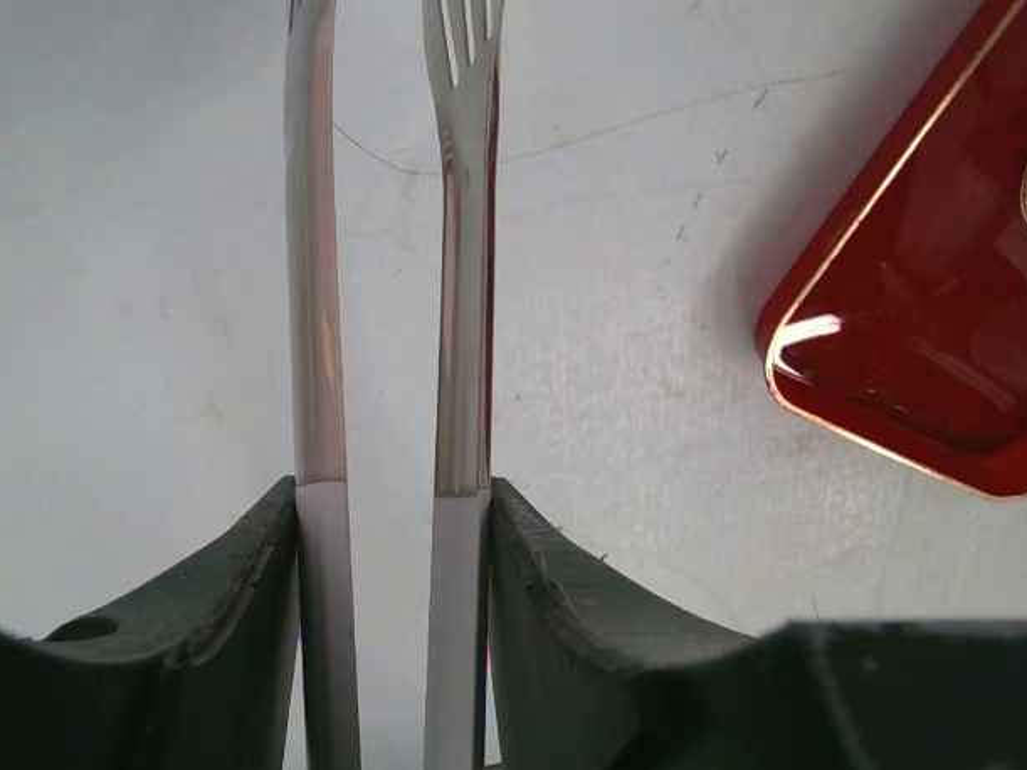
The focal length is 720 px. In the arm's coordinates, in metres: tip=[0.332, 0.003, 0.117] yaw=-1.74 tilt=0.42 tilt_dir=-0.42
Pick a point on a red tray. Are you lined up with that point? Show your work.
Red tray: pixel (938, 320)
Going straight down, the gripper lands at: (362, 310)
Error right in the image ≈ 0.221 m
Error up in the image ≈ -0.014 m
Image right, in the arm's axes = (cos(yaw), sin(yaw)) = (cos(-1.74), sin(-1.74)) = (-0.168, -0.986)
Image up, in the arm's axes = (-sin(yaw), cos(yaw)) = (0.986, -0.168)
Move = error right * image right + error up * image up = 0.221 * (-0.168, -0.986) + (-0.014) * (0.986, -0.168) = (-0.051, -0.216) m
Goal = tip + move = (0.332, 0.003) + (-0.051, -0.216) = (0.281, -0.213) m
Length of the move = sqrt((-0.051)^2 + (-0.216)^2) = 0.222 m
Lined up (within 0.02 m)? 0.222 >= 0.02, so no
